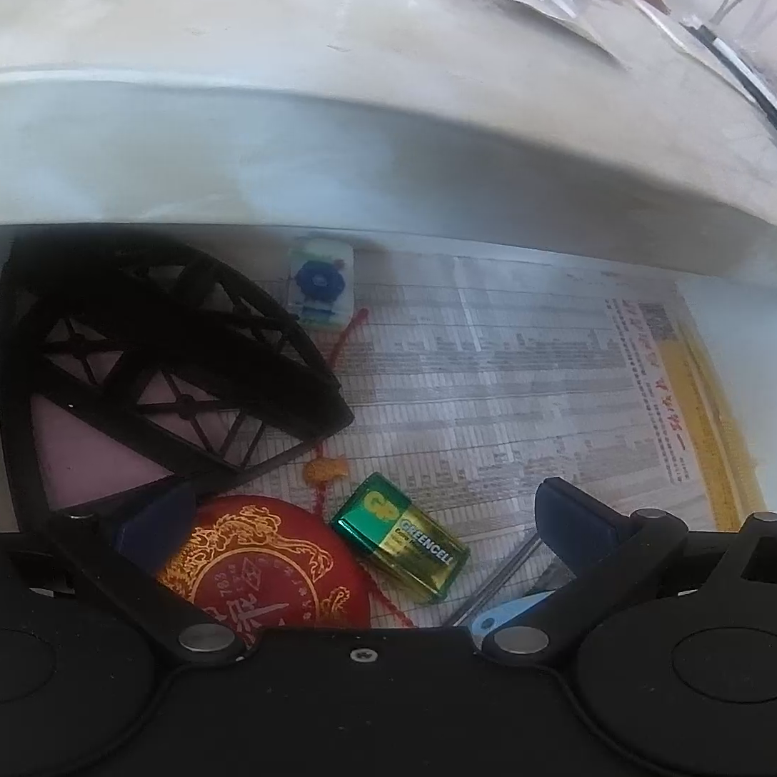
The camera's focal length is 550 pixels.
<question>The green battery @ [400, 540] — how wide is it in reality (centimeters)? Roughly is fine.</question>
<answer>Around 2cm.</answer>
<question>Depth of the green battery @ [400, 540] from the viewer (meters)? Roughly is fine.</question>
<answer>Around 0.16m.</answer>
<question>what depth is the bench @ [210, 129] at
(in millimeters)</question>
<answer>Around 71mm.</answer>
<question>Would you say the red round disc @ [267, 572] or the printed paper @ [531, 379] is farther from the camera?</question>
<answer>The printed paper.</answer>
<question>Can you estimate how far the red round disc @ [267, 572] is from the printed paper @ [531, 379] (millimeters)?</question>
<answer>Around 139mm.</answer>
